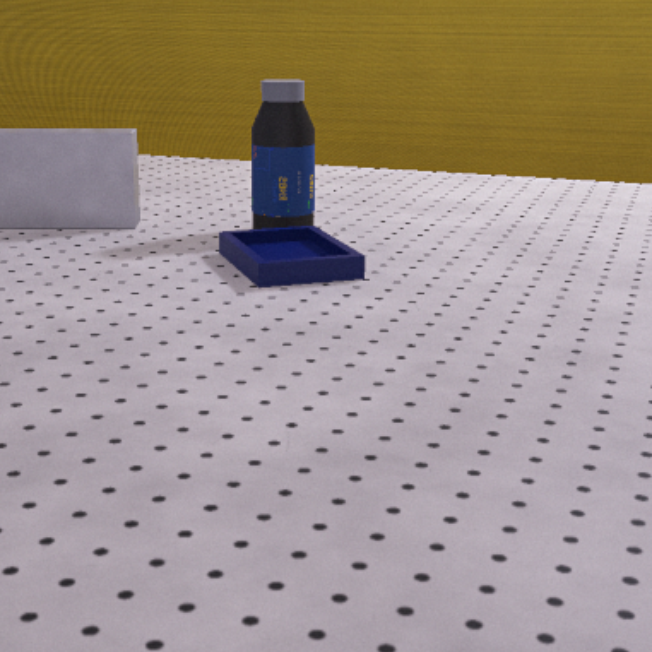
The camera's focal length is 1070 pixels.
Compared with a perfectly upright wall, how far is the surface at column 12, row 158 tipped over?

approximately 0°

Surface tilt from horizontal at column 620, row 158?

approximately 90°

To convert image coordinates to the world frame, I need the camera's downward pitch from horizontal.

approximately 17°

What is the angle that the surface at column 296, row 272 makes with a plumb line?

approximately 0°

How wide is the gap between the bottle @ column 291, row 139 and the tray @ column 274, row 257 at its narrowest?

approximately 3.0cm

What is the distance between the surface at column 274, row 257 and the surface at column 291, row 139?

approximately 10.6cm

